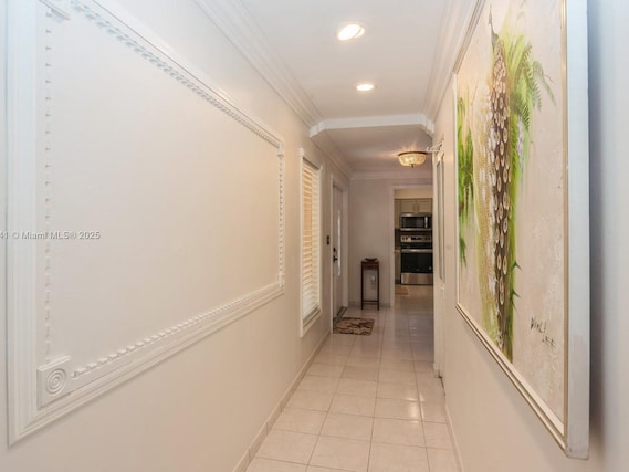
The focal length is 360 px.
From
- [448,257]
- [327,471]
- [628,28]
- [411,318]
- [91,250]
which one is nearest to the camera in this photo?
[628,28]

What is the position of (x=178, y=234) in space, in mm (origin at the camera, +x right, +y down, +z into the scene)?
(-533, -4, 1396)

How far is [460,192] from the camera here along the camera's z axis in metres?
1.83

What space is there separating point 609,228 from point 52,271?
47.5 inches

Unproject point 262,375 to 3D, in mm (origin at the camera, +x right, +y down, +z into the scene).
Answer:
(-339, 909, 2329)

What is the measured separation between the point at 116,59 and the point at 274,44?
126cm

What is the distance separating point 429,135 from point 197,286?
10.1ft

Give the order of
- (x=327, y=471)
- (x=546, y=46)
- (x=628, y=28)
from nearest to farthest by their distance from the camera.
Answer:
1. (x=628, y=28)
2. (x=546, y=46)
3. (x=327, y=471)

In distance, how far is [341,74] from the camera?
2.56 meters

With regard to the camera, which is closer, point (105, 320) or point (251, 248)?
point (105, 320)

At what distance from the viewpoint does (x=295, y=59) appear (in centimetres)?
233

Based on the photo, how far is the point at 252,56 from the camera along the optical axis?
6.85ft

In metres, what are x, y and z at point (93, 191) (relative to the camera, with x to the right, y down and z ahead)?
(-0.63, -0.13, 1.01)

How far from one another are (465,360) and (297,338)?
64.4 inches

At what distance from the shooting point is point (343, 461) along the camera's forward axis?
2.14m

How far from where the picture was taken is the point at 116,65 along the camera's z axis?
42.9 inches

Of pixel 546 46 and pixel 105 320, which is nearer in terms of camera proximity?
pixel 546 46

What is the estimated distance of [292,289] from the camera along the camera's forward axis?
2987 mm

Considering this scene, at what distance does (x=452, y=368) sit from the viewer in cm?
238

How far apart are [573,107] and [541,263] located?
341 millimetres

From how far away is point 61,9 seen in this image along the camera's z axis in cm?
90

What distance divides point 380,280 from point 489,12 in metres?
5.56
